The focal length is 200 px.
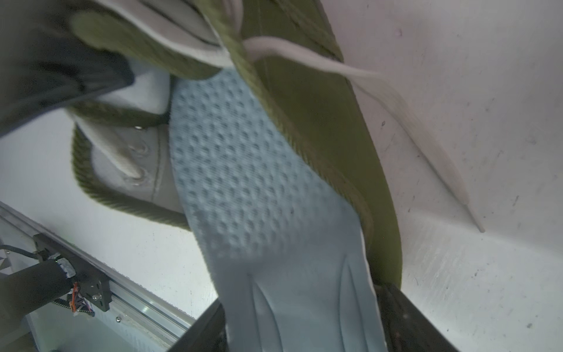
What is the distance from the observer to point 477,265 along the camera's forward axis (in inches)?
4.92

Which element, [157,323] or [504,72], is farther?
[157,323]

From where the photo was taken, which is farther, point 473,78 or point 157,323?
point 157,323

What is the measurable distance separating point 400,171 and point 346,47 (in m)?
0.08

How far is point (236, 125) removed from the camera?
7.3 centimetres

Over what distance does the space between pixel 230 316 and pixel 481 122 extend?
0.513 ft

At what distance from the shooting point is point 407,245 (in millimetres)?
137

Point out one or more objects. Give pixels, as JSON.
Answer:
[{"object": "insole", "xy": [273, 197]}, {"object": "shoe", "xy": [320, 121]}]

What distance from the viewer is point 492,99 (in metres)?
0.10

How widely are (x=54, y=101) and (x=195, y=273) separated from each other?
0.704 feet

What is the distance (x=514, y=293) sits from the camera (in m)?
0.12

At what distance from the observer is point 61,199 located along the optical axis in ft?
1.01

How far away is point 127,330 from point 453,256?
46.4cm

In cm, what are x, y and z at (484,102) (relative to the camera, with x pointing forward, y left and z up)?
(10.7, -10.6, 4.0)

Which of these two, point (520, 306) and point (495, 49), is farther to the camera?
point (520, 306)

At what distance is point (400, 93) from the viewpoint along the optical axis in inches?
4.67

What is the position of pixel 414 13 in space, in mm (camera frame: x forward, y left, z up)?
(109, -69, 86)

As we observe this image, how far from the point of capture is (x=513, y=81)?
10.1cm
